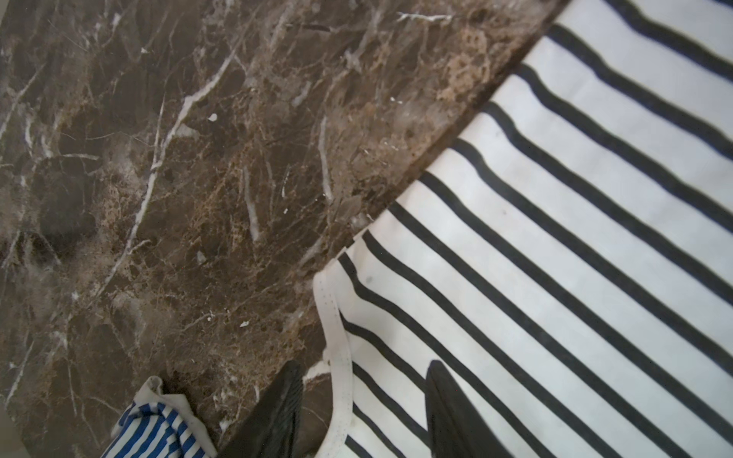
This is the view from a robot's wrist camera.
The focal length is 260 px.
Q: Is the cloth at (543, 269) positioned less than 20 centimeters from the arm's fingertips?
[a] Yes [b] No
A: a
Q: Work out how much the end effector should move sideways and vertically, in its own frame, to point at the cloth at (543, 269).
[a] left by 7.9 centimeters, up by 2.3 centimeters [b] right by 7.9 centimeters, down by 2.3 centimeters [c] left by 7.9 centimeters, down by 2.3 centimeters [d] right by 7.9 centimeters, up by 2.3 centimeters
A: d
